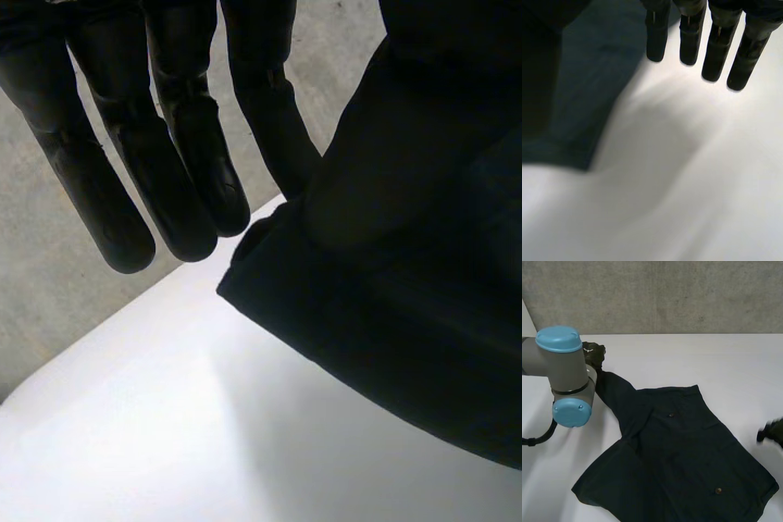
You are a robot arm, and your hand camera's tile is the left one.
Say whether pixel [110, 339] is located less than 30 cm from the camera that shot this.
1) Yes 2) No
2
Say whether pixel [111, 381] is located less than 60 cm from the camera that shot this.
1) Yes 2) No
1
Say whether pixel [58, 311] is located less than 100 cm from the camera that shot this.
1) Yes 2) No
1
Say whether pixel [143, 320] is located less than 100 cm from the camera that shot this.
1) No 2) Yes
2
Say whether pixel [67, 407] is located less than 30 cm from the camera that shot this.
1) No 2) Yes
1
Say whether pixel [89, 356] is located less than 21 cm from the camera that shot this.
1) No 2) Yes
1
